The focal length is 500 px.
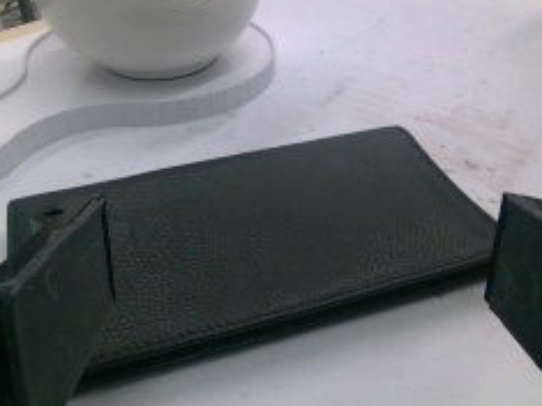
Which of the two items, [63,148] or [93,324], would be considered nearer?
[93,324]

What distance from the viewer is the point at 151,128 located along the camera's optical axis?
290 millimetres

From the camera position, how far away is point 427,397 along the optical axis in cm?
16.3

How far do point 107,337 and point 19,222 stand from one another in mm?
70

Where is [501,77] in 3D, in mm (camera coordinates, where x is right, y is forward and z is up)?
(163, 361, 89)

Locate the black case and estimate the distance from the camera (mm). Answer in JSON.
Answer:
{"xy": [264, 236], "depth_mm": 195}

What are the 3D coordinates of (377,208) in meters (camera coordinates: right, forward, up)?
(0.044, 0.210, -0.003)

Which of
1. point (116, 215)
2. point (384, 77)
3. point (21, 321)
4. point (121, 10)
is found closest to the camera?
point (21, 321)

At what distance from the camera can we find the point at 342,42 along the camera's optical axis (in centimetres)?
40.1

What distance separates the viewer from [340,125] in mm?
300

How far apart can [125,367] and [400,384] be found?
0.090 m

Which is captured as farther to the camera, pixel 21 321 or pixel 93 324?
pixel 93 324

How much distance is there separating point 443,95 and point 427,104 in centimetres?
1.9

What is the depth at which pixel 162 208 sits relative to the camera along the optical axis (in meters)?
0.205

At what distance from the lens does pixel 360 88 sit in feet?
1.112

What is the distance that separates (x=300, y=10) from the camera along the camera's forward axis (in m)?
0.461

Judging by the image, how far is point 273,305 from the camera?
0.169m

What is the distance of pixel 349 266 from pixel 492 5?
1.352 ft
